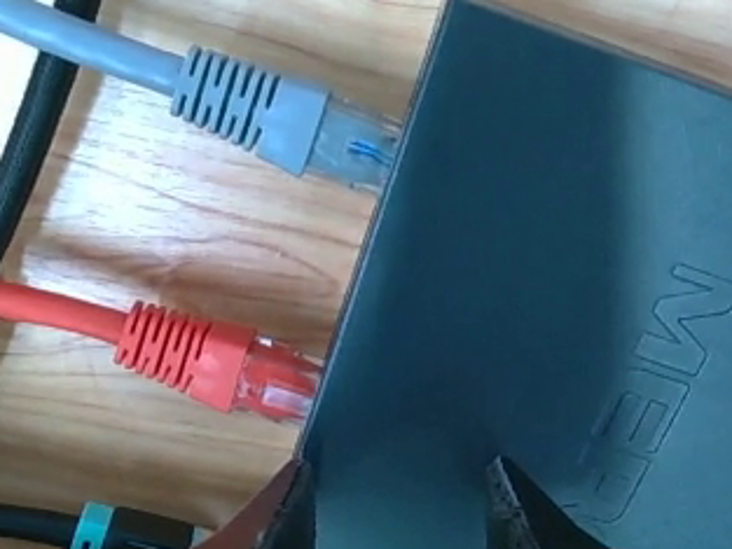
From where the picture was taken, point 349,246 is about 16.2 cm away.
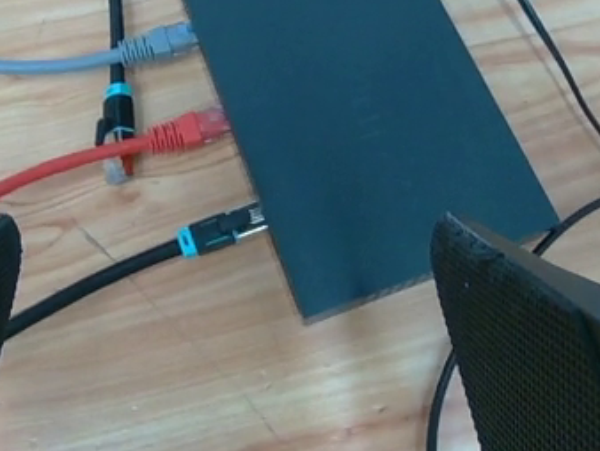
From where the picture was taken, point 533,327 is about 10.9 cm away.
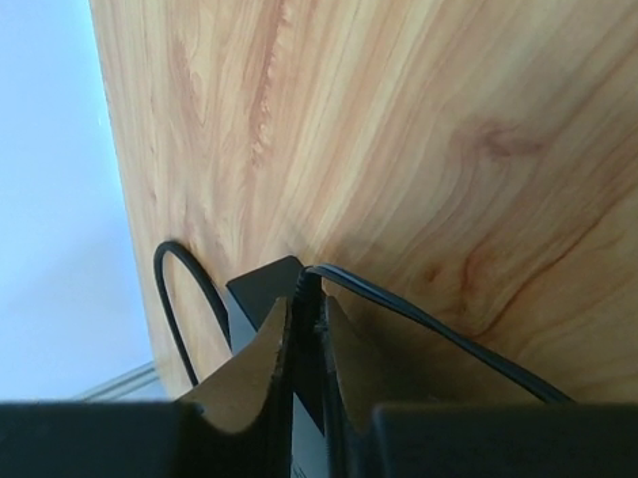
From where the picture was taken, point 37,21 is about 32.5 cm away.
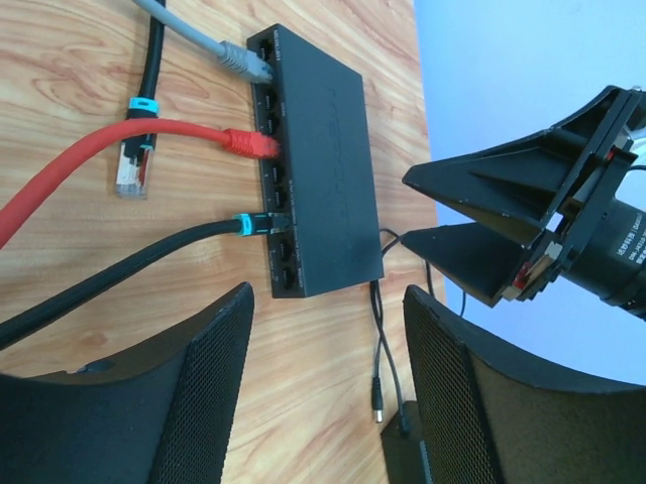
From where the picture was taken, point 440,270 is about 29.9 cm away.
